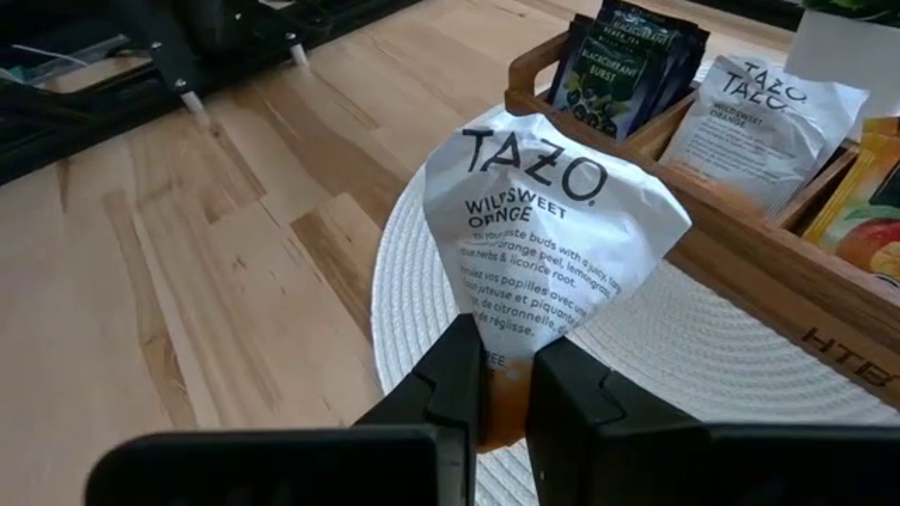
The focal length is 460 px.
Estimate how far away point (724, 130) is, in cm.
22.9
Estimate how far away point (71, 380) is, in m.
0.247
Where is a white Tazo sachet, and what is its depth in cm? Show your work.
Position in the image: (557, 225)
Endpoints: (425, 197), (579, 322)
Apparent size = √((579 - 425)² + (322 - 197)²) = 198 px
True size ≈ 4.1 cm
Depth = focal length · true size / apparent size = 460 · 4.1 / 198 = 9.5 cm
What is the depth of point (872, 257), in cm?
18.2
